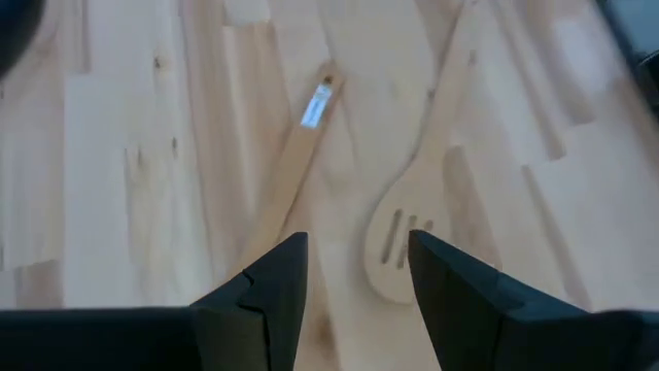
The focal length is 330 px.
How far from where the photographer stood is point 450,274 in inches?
3.03

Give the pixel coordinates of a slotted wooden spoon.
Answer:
(401,247)

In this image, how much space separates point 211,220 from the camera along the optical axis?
0.244 metres

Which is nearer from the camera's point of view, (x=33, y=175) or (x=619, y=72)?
(x=33, y=175)

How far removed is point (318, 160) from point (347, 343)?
135mm

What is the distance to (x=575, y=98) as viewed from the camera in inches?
11.74

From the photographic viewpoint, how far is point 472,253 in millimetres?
251

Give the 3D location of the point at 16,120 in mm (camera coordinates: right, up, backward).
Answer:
(-242, 53, -254)

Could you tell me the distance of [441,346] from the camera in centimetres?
8.3

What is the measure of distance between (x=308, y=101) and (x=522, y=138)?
0.185 meters

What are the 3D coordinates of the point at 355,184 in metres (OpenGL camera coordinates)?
(0.019, 0.003, -0.260)

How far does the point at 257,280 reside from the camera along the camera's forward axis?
2.78 inches

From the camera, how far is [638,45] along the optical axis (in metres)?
0.318

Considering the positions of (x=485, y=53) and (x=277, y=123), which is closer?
(x=277, y=123)

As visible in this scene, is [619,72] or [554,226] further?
[619,72]

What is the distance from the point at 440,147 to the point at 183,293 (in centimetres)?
22.3

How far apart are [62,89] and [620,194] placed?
0.465 m

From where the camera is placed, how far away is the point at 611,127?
29.2 cm
